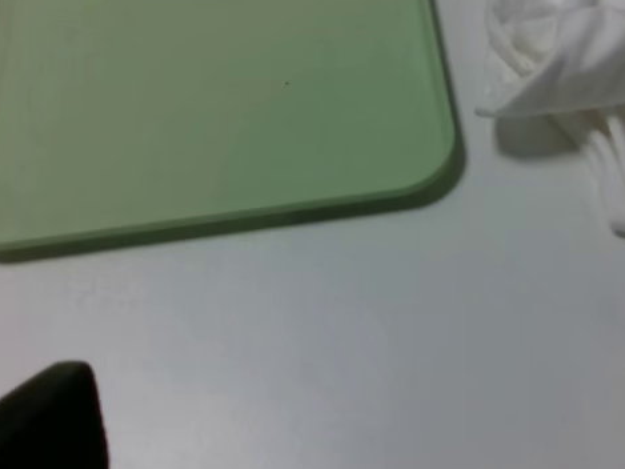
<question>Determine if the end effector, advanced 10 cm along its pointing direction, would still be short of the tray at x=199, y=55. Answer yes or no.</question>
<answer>Yes.</answer>
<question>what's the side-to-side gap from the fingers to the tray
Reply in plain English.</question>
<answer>9.9 cm to the left, approximately.</answer>
